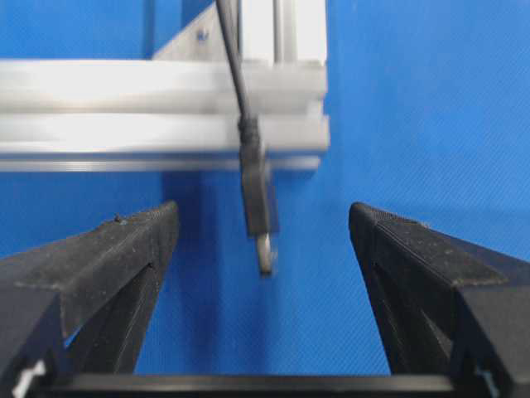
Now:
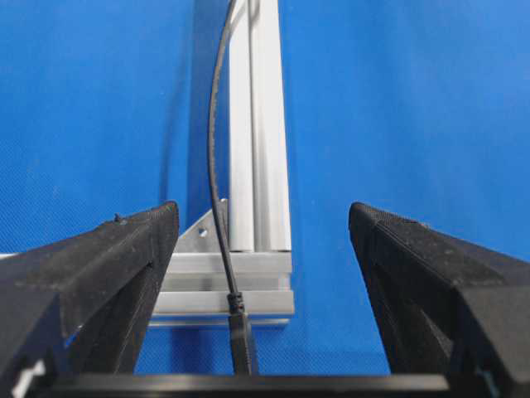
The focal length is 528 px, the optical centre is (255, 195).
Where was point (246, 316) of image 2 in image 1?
[263, 148]
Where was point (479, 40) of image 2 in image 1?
out of view
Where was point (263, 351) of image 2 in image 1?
[285, 199]
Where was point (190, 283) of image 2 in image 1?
[185, 106]
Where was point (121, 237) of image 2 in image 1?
on the gripper
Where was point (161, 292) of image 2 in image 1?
[146, 116]
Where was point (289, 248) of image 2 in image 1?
[324, 58]
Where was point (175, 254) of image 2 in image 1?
[163, 64]
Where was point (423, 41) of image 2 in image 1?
out of view
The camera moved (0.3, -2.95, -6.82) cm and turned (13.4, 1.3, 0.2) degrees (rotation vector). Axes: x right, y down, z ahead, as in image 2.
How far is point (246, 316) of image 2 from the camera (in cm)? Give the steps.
Match in image 1: (263, 148)
Lens distortion: small
With the camera's turn undone = (263, 148) rotated by (-13.4, -1.3, -0.2) degrees = (251, 272)
Shift in y = 272 - 316 = -44 px
Pixels from centre = 272 - 195 = 77 px
Depth = (focal length * move down - pixels from centre * move ahead) / shift = (528 * (-2.95) - 77 * (-6.82)) / (-44) = (-1557.6 - (-525.14)) / (-44) = -1032.46 / (-44) = 23.5 cm
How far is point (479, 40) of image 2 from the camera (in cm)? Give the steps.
Match in image 1: out of view, so can't triangulate
Estimated depth ≈ 36.8 cm
